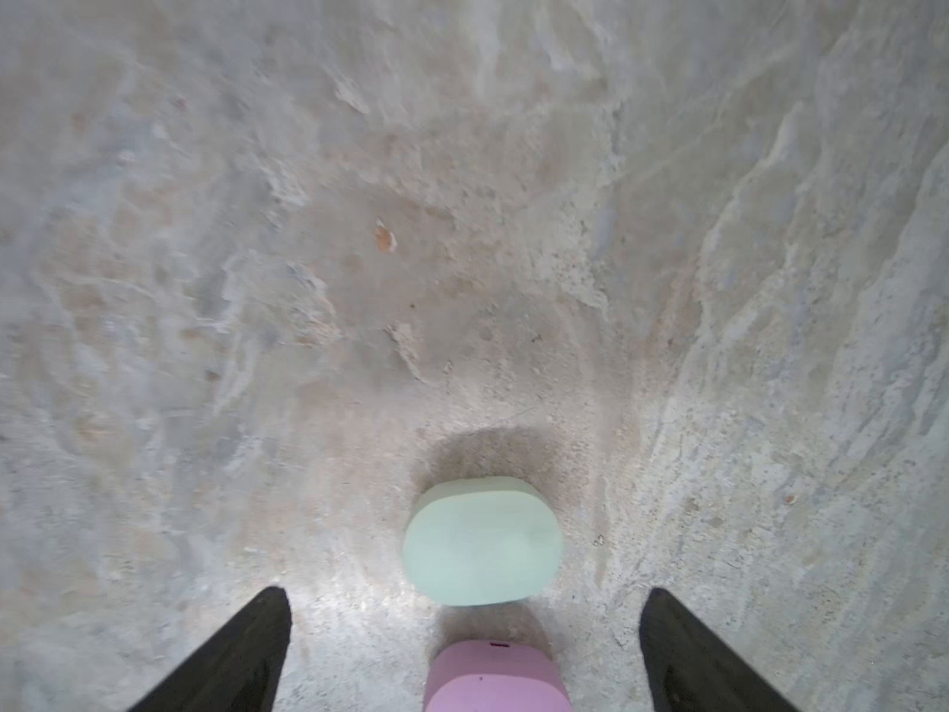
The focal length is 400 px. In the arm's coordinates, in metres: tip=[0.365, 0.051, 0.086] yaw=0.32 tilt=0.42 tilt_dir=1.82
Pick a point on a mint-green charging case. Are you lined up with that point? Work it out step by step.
Mint-green charging case: pixel (483, 547)
Going straight down, the gripper lands at: (457, 520)
Error right in the image ≈ 0.010 m
Error up in the image ≈ -0.009 m
Image right, in the arm's axes = (cos(yaw), sin(yaw)) = (cos(0.32), sin(0.32)) = (0.949, 0.315)
Image up, in the arm's axes = (-sin(yaw), cos(yaw)) = (-0.315, 0.949)
Move = error right × image right + error up × image up = 0.010 × (0.949, 0.315) + (-0.009) × (-0.315, 0.949) = (0.012, -0.005) m
Goal = tip + move = (0.365, 0.051) + (0.012, -0.005) = (0.377, 0.046) m
Distance to move = √(0.012² + (-0.005)²) = 0.013 m
Lined up (within 0.02 m)? 0.013 < 0.02, so yes
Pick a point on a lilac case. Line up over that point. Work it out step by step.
Lilac case: pixel (486, 676)
Going straight down, the gripper lands at: (457, 520)
Error right in the image ≈ 0.011 m
Error up in the image ≈ -0.059 m
Image right, in the arm's axes = (cos(yaw), sin(yaw)) = (cos(0.32), sin(0.32)) = (0.949, 0.315)
Image up, in the arm's axes = (-sin(yaw), cos(yaw)) = (-0.315, 0.949)
Move = error right × image right + error up × image up = 0.011 × (0.949, 0.315) + (-0.059) × (-0.315, 0.949) = (0.029, -0.053) m
Goal = tip + move = (0.365, 0.051) + (0.029, -0.053) = (0.394, -0.002) m
Distance to move = √(0.029² + (-0.053)²) = 0.060 m
Lined up before moving (within 0.02 m)? 0.060 ≥ 0.02, so no
